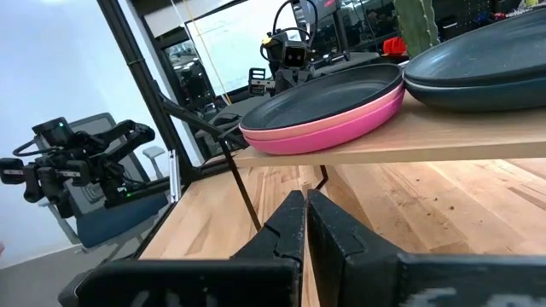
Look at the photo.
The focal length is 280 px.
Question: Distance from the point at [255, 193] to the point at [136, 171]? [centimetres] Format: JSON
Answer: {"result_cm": 178.5}

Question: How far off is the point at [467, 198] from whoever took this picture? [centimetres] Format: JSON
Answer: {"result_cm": 36.5}

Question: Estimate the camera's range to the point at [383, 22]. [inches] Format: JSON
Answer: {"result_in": 122.0}

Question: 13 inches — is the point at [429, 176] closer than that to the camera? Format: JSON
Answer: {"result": false}

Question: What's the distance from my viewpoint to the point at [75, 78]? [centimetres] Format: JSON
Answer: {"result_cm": 269.6}

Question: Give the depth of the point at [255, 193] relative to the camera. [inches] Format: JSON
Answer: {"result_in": 23.4}

